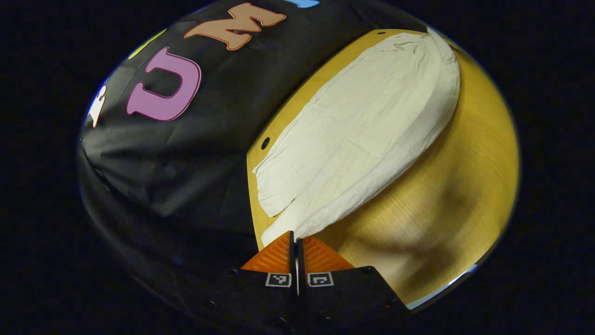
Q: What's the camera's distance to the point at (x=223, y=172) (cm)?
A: ~60.1 cm
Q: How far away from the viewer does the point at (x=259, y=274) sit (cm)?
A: ~6.2 cm
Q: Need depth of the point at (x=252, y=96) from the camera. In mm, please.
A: ~472 mm
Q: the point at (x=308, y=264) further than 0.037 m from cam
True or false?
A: True
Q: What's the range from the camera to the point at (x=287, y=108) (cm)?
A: ~52.1 cm
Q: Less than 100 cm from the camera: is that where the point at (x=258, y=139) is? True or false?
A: True
